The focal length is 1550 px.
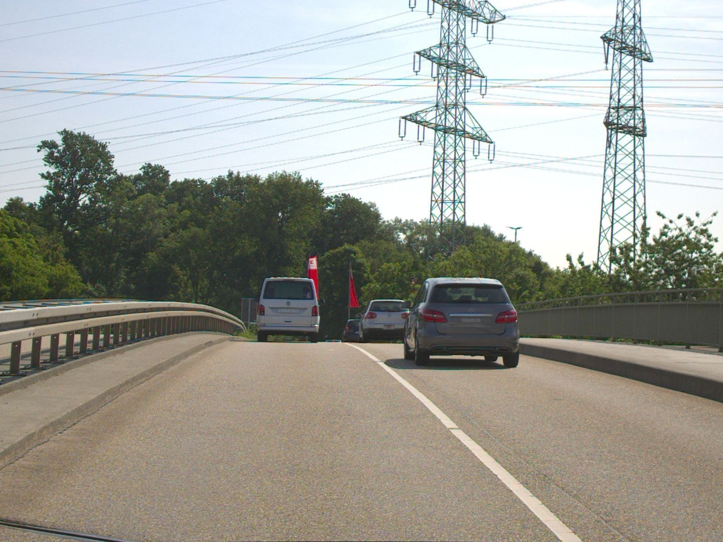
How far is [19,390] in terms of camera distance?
1494 cm

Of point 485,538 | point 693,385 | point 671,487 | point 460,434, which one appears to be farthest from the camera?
point 693,385

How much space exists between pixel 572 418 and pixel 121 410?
4.52 metres

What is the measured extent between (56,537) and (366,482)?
3038mm

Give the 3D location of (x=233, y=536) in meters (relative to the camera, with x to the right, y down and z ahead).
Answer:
(-0.68, 1.39, 8.16)

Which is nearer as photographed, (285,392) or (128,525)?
(128,525)

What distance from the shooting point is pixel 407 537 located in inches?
328

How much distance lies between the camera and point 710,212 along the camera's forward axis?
2757 inches

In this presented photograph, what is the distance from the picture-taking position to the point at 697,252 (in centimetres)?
6919

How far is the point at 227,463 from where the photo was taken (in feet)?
37.0

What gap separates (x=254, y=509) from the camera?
9126 millimetres

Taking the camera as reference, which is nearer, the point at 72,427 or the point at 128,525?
the point at 128,525

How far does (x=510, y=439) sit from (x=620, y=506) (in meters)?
3.78

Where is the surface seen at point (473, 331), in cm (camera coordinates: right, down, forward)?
(185, 99, 2548)

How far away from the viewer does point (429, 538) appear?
8282 mm

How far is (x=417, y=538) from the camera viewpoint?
827 cm

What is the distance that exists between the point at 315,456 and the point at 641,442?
318 centimetres

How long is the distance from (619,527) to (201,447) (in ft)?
14.5

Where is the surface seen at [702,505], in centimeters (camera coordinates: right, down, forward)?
(214, 146, 974)

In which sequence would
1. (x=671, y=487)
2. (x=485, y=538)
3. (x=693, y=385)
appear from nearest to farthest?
(x=485, y=538)
(x=671, y=487)
(x=693, y=385)

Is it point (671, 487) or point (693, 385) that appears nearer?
point (671, 487)

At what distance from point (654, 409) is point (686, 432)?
8.59ft

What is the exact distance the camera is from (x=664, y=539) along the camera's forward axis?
8504 millimetres
